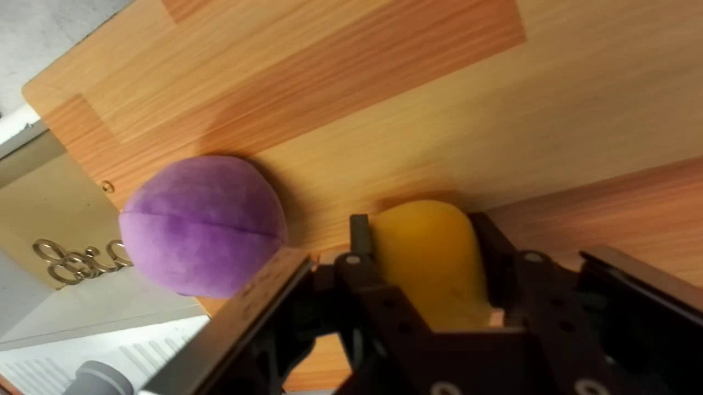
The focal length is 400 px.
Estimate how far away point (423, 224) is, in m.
0.148
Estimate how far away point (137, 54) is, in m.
0.175
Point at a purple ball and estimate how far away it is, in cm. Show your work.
Position in the image: (201, 217)
Edge pixels: (149, 278), (257, 171)
Apparent size = √((257 - 149)² + (278 - 171)²) = 152 px
Physical size ≈ 6.1 cm
Depth = focal length × physical size / apparent size = 400 × 6.1 / 152 = 16.1 cm
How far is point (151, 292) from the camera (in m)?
0.334
